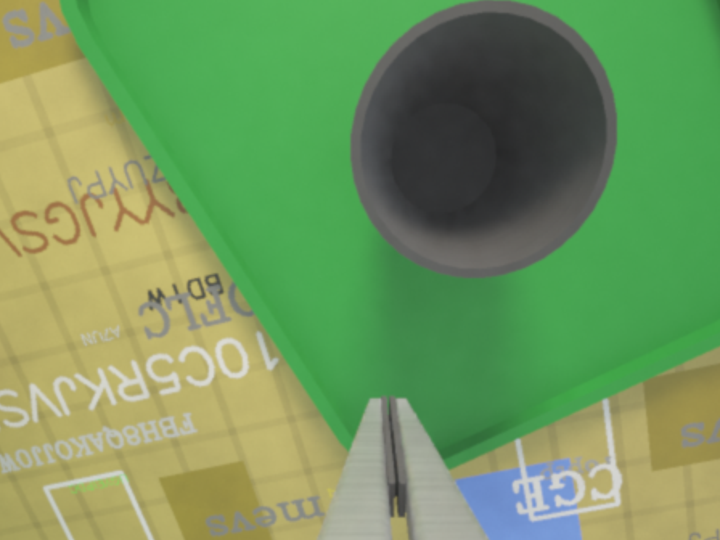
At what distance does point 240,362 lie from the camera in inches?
8.94

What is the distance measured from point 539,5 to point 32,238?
26.0 cm

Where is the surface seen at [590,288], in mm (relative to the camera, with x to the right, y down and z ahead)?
(113, 10, 210)

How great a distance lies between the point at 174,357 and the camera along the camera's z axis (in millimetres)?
228

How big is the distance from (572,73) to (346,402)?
0.580ft

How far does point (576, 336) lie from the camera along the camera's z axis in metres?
0.215

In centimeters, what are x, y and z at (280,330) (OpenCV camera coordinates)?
(-3.9, 3.0, 21.0)

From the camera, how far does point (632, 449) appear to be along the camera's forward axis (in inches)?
9.07

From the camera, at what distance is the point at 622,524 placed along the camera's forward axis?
0.240 m

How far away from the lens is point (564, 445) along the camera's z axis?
231 mm

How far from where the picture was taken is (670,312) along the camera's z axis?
0.211 meters

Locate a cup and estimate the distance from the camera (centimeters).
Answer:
[484,139], 19.3 centimeters

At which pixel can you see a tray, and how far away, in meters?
(286, 65), 0.194 meters

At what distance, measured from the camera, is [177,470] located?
0.242 meters

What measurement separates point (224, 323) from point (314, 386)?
5.7cm
